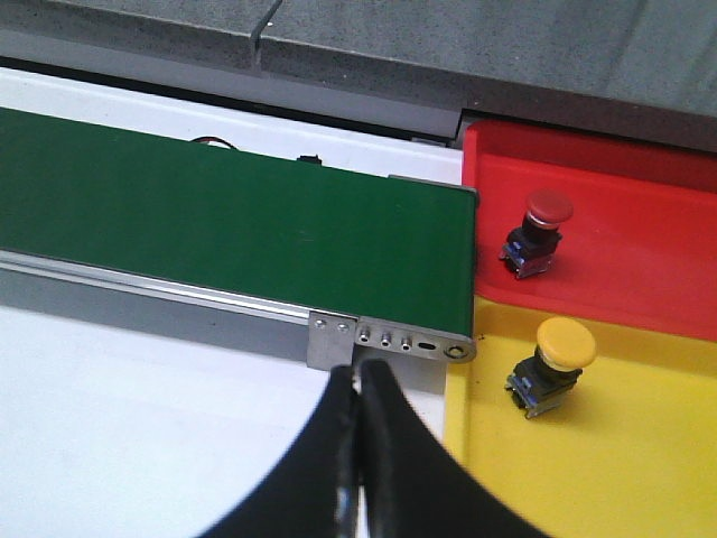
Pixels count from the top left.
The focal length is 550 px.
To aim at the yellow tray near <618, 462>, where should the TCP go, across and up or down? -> Right by 18 cm and down by 20 cm
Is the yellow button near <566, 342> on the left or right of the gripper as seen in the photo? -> Right
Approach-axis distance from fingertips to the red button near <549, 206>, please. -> 33 cm
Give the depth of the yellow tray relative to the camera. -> 38 cm
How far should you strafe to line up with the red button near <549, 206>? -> Right by 15 cm
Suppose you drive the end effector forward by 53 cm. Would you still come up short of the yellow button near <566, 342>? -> No
